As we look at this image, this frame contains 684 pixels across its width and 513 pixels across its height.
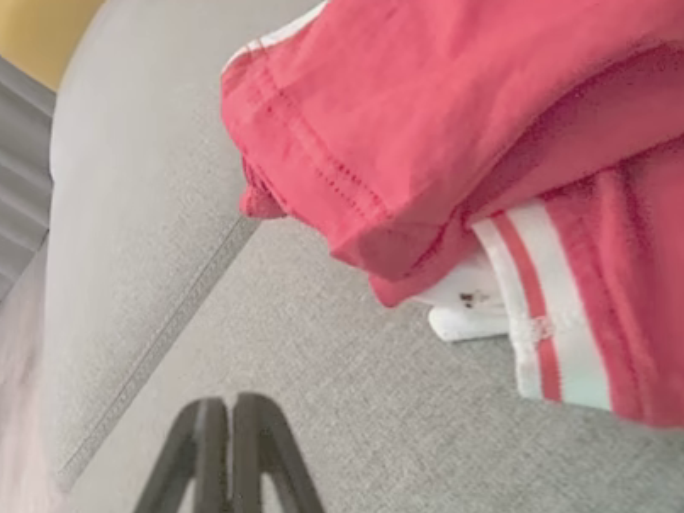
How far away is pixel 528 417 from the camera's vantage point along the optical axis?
8.10 inches

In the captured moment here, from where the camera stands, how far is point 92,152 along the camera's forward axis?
111.6cm

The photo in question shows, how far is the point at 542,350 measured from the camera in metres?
0.17

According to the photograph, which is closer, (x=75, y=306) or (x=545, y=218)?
(x=545, y=218)

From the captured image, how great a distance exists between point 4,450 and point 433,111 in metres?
2.32

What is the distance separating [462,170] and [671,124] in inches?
1.64

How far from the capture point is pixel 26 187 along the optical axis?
142.38 inches

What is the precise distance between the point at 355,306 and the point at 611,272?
0.12m

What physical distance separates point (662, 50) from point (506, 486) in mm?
98

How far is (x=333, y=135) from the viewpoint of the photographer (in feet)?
0.72

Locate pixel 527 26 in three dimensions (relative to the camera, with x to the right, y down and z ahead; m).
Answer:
(0.038, -0.048, 0.193)

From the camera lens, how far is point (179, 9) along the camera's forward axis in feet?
3.84

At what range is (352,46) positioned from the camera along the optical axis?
23.8 cm

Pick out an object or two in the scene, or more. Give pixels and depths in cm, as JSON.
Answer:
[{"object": "garment", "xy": [661, 17], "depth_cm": 16.9}]

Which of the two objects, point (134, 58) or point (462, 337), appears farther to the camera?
point (134, 58)

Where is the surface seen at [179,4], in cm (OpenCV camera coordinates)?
(-23.3, -35.4, 121.0)

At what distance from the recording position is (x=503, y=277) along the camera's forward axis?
0.620 ft

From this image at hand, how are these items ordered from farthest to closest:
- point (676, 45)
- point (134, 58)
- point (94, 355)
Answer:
point (134, 58) > point (94, 355) > point (676, 45)
